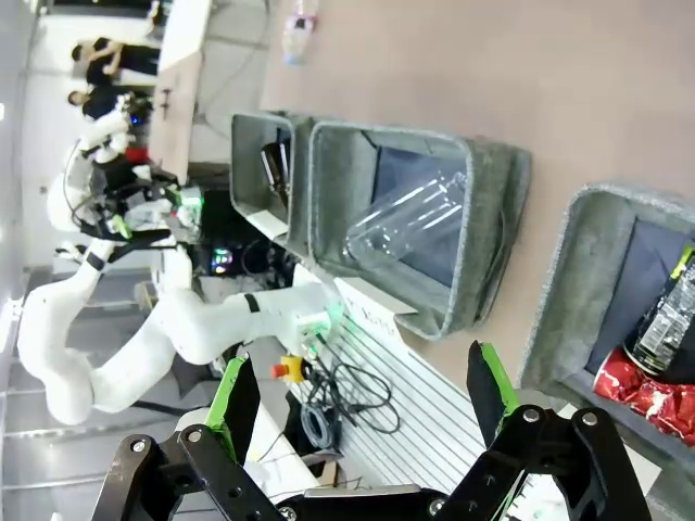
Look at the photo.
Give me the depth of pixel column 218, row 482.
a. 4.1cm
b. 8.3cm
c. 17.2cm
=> b
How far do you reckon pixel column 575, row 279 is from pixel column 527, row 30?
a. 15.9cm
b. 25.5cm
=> b
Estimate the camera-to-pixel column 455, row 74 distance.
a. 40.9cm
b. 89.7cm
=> a
